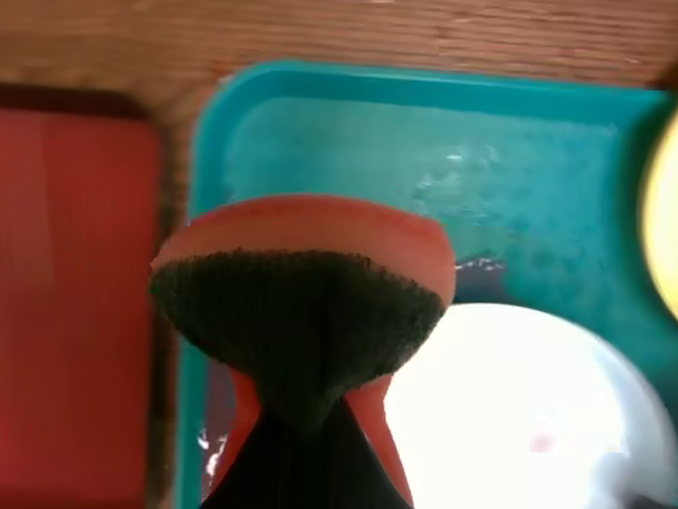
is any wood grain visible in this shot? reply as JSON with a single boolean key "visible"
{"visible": true}

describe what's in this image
A gripper with dark pads holds a red-orange and dark green object over a teal tray with a round white item on it, with a red flat item to the left and part of a yellow round item at the right, all on a wooden surface.

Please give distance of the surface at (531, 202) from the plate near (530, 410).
11.9 cm

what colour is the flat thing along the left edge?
It's red.

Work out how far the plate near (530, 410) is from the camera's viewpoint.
27.2 cm

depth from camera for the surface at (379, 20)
24.9 cm

